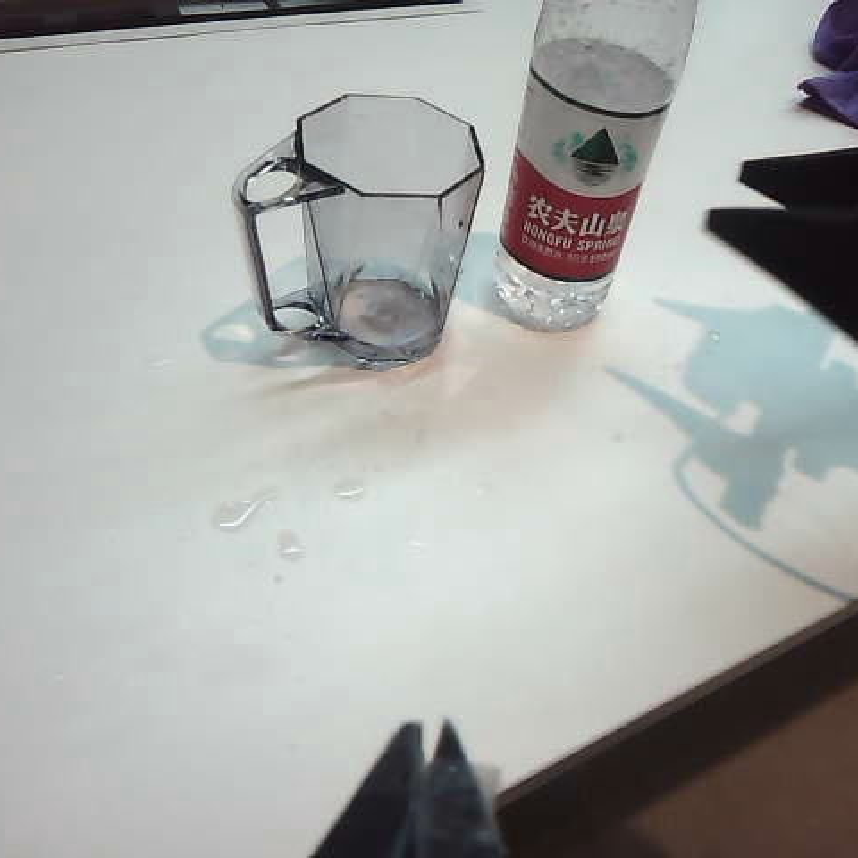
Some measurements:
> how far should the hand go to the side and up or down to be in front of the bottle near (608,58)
Right by 0.050 m and up by 0.050 m.
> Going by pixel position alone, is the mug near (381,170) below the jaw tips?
No.
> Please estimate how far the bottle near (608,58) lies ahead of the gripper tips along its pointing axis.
Roughly 0.317 m.
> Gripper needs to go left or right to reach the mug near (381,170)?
Left.
